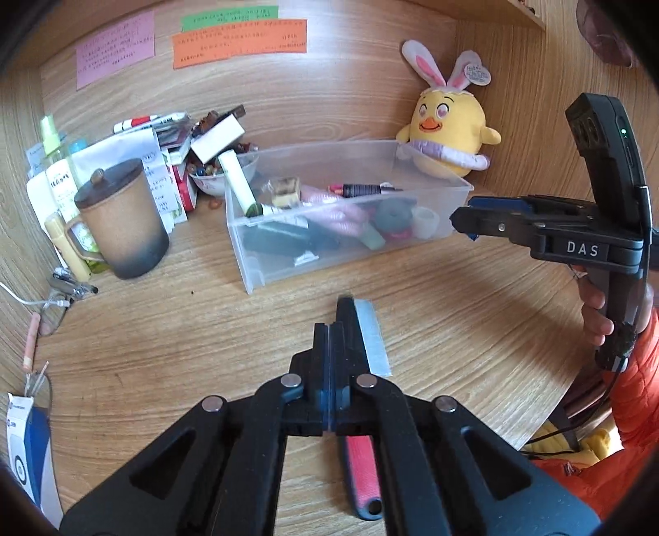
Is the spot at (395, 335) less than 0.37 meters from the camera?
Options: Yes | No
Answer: Yes
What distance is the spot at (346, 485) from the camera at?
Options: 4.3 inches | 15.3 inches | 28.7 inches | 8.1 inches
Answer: 4.3 inches
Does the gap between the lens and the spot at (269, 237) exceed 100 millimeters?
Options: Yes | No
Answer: Yes
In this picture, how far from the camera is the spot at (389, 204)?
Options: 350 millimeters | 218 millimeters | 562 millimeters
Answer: 218 millimeters
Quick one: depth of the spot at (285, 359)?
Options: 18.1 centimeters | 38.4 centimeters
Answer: 18.1 centimeters
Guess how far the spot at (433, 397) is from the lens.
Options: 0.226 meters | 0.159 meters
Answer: 0.159 meters
